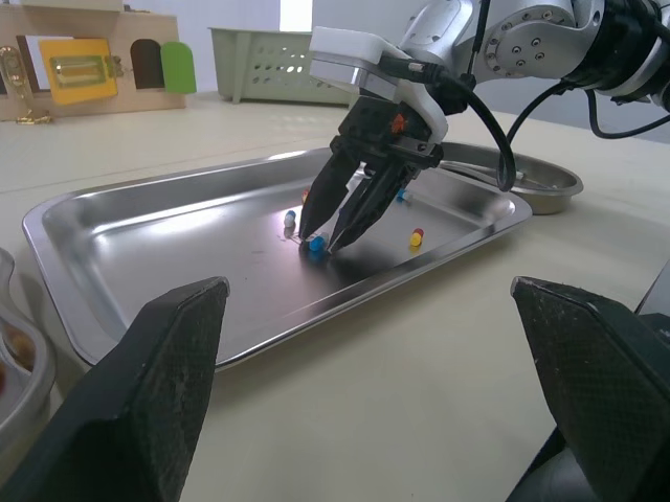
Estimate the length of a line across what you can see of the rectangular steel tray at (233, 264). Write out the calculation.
Actual size ≈ 30.0 cm
Opposite edges: (51, 297), (530, 211)
Size in pixels = √((530 - 51)² + (297 - 211)²) = 487 px
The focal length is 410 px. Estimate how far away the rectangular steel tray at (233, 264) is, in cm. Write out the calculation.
Distance from the camera = focal length × actual size / size in pixels = 410 × 30.0 / 487 = 25.3 cm
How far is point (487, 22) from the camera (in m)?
0.267
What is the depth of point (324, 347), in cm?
19.1
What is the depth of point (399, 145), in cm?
24.9
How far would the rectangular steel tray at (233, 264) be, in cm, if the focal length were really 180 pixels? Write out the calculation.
Distance from the camera = focal length × actual size / size in pixels = 180 × 30.0 / 487 = 11.1 cm
